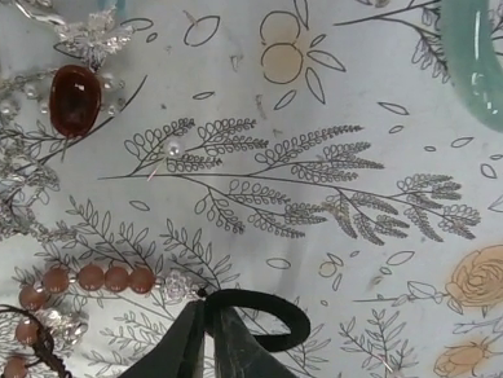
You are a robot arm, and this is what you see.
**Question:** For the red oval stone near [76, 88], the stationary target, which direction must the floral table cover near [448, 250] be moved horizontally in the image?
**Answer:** left

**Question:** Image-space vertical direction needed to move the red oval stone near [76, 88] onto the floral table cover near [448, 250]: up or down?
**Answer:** down

